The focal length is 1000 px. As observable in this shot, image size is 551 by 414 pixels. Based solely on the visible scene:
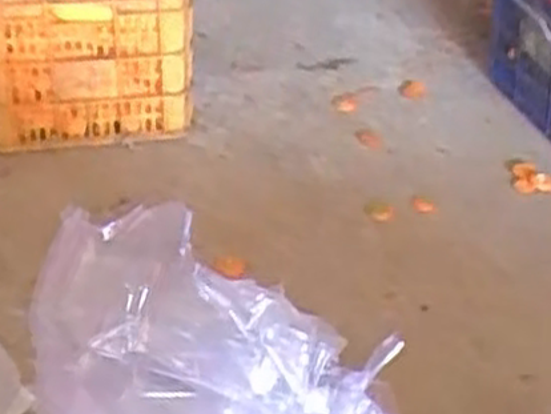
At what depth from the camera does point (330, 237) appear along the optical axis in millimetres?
1414

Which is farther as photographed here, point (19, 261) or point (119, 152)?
point (119, 152)

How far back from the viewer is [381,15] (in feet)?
5.88

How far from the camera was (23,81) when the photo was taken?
150.4cm

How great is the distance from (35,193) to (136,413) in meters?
0.65

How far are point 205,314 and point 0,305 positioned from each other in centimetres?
64.5

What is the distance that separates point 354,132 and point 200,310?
0.83m

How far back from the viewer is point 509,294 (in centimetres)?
128.5

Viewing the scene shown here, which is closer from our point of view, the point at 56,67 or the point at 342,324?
the point at 342,324

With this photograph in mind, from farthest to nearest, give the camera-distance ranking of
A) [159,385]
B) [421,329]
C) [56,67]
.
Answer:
[56,67] → [421,329] → [159,385]

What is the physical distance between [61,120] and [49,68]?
99 mm

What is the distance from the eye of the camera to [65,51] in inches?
58.37

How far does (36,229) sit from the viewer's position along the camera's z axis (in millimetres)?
1366

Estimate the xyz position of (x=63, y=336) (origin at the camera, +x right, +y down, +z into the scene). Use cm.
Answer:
(-15.9, 9.7, 75.1)

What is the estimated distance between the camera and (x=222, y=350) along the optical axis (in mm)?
774

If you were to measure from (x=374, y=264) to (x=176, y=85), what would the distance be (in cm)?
44.2

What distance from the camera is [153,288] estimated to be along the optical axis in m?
0.78

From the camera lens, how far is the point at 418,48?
5.772ft

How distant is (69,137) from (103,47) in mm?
158

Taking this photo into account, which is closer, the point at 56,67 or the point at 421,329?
the point at 421,329

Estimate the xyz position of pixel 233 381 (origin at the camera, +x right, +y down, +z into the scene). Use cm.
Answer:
(-3.2, 13.5, 77.4)

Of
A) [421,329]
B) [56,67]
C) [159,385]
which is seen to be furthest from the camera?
[56,67]

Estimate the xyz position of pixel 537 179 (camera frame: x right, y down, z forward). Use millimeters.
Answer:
(380, -41, 1458)
